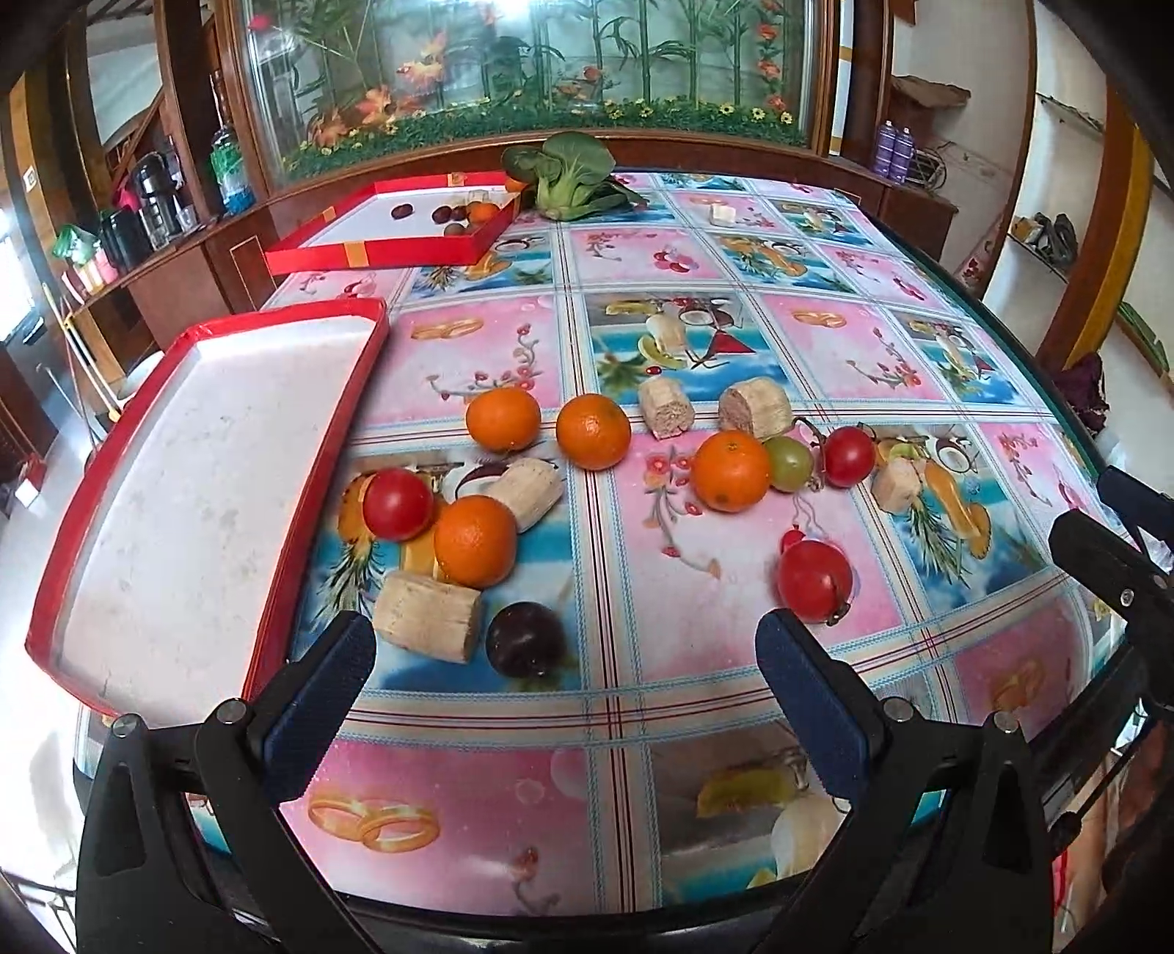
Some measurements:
To reach the orange at x=593, y=432, which way would the tomato at x=397, y=501 need to slide across the image, right or left? Return JSON.
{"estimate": "right"}

Does the orange at x=593, y=432 exceed the width that fits between gripper fingers opened to 5 centimeters? Return JSON.
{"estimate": false}

Taking the orange at x=593, y=432 as the fixed target, in which direction, right or left, must the red tray at x=291, y=253 travel within the frame? Return JSON.
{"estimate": "right"}

Tell me: is the red tray at x=291, y=253 closer to or farther from the camera than the tomato at x=397, y=501? Return JSON.
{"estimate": "farther"}

Looking at the picture, is the tomato at x=397, y=501 down or up from the red tray at x=291, y=253? Just say which. Return JSON.
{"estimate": "down"}

In the frame, which way do you look from the red tray at x=291, y=253 to find the orange at x=593, y=432: down or up? Return JSON.
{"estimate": "down"}

From the camera's point of view, does the orange at x=593, y=432 need to move closer or farther to get to the red tray at x=291, y=253? Return JSON.
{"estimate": "farther"}

